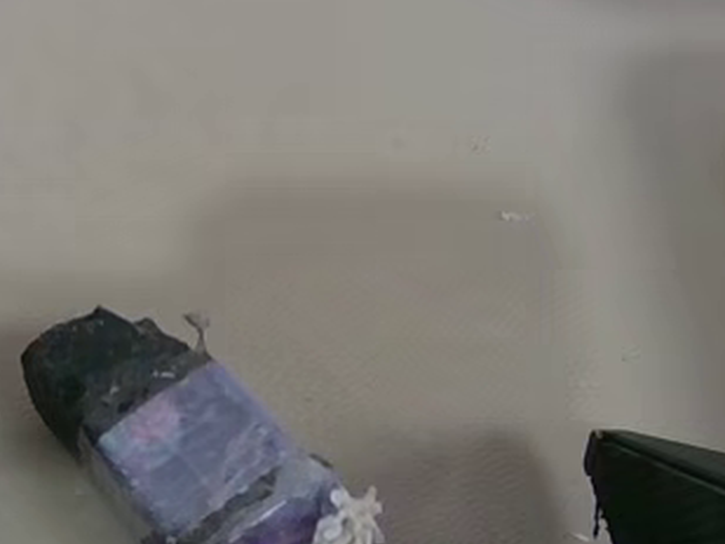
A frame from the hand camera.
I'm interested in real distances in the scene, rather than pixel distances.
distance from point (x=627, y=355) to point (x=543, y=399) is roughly 1.4 cm
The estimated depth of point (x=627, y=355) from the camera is 12.3 cm.
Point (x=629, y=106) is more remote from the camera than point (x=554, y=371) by 2.9 cm.
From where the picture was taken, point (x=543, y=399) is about 11.8 cm away.
